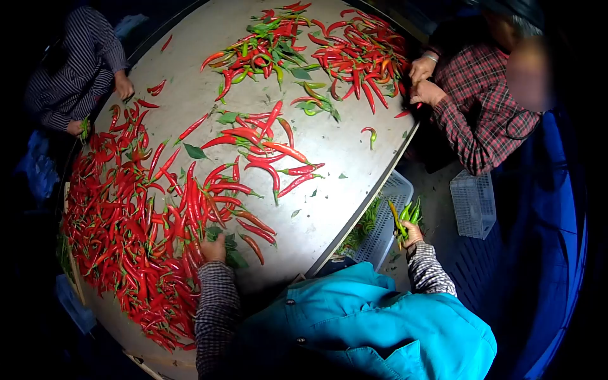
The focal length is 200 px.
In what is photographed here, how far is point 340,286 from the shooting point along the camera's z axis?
0.278 meters

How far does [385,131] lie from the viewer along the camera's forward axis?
0.586 metres

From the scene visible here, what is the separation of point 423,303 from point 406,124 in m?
0.602

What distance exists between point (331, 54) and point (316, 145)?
35.2 centimetres

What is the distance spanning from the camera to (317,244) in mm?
558

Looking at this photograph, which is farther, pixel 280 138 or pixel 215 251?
pixel 280 138

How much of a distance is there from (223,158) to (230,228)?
20.6cm

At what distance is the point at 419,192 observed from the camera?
1.408 meters

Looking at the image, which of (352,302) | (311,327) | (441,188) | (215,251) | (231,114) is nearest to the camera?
(311,327)

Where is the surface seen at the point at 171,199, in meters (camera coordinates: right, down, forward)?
(-0.422, 0.021, 0.508)

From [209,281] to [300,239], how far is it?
0.281 m

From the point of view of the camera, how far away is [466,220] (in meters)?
1.370

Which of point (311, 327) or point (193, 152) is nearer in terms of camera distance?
point (311, 327)

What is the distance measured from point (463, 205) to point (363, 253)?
1123 mm

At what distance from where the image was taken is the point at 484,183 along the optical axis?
128.8 cm

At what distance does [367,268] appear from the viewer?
1.681 feet

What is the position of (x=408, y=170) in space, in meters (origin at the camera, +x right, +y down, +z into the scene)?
(0.853, -0.183, 1.445)

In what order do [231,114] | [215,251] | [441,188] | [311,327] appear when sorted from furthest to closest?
1. [441,188]
2. [231,114]
3. [215,251]
4. [311,327]

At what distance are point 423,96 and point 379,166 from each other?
265 mm

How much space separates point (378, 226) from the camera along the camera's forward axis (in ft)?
3.936

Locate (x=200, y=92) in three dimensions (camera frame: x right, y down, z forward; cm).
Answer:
(-35.8, -34.2, 52.8)

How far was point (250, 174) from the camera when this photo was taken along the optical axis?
1.784 ft

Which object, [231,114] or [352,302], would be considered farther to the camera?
[231,114]
